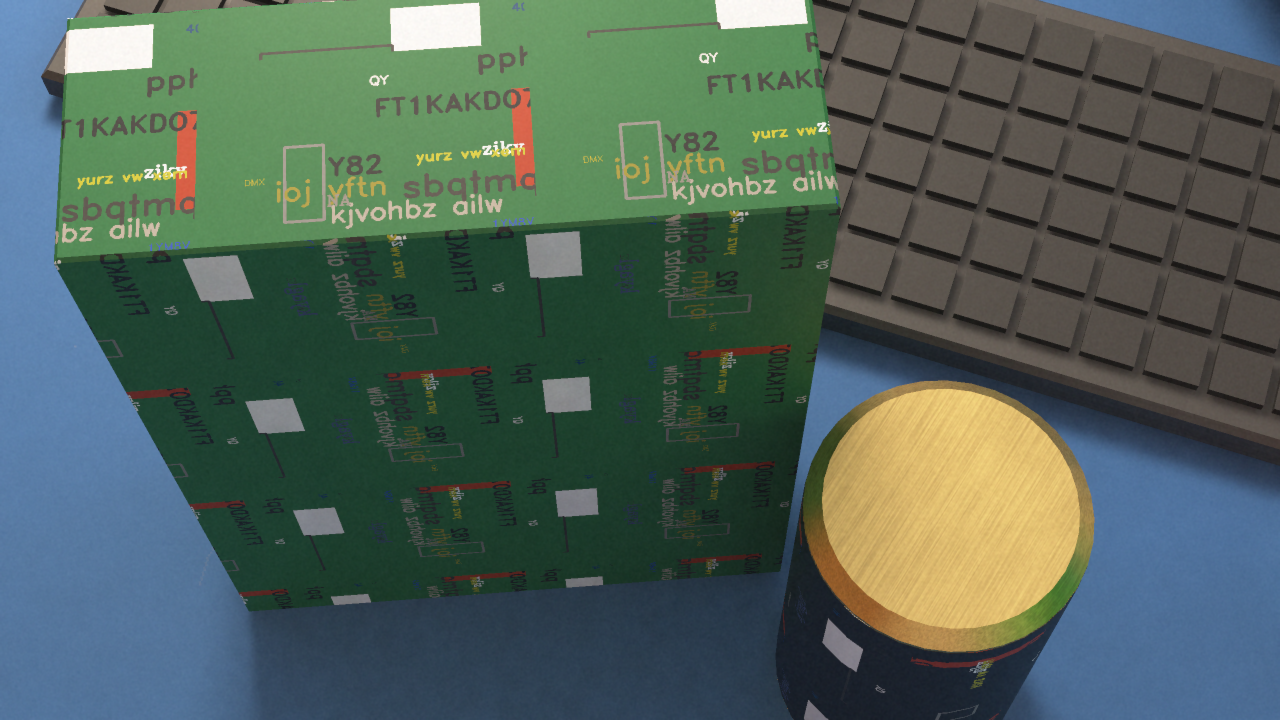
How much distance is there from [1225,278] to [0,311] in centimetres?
36.9

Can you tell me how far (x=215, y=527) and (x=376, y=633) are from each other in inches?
2.93

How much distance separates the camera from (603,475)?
1.647 ft

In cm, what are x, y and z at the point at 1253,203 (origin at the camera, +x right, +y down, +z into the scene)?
(18.6, -4.7, 61.2)

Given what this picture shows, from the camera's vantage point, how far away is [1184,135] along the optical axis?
620 millimetres

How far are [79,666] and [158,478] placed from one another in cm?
5.9

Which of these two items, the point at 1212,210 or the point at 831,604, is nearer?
the point at 831,604

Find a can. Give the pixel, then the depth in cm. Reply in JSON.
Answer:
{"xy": [930, 557], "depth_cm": 45.0}

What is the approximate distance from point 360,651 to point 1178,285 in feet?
0.857

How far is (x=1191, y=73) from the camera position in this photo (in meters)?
0.630

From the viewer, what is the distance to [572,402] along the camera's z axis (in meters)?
0.461

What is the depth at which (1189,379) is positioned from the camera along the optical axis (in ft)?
1.916

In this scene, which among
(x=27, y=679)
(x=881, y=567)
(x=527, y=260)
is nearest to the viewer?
(x=527, y=260)

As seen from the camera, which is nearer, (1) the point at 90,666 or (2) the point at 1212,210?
(1) the point at 90,666

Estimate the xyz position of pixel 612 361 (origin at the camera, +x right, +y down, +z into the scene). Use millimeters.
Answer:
(-6, 0, 444)

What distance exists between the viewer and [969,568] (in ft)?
1.472

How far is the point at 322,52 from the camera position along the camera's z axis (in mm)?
406

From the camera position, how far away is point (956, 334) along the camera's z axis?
1.950 ft
